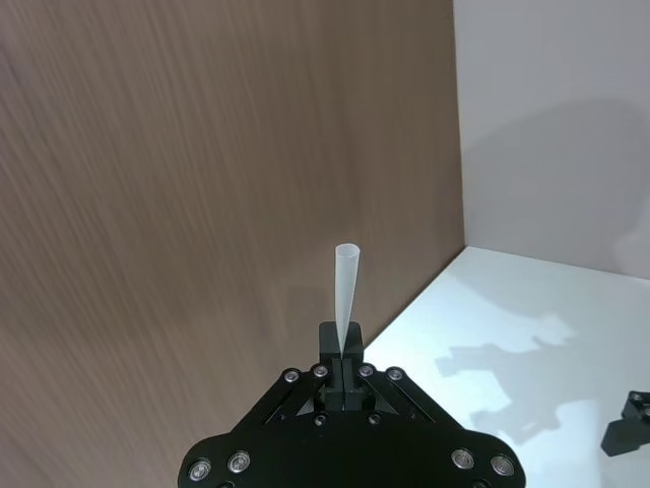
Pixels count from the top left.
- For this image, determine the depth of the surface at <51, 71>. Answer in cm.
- Depth: 25.8 centimeters.
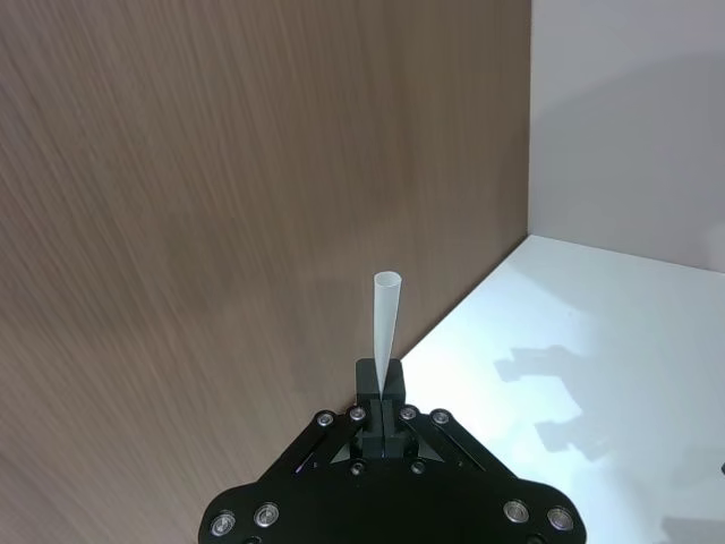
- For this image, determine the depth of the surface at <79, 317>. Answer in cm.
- Depth: 27.1 centimeters.
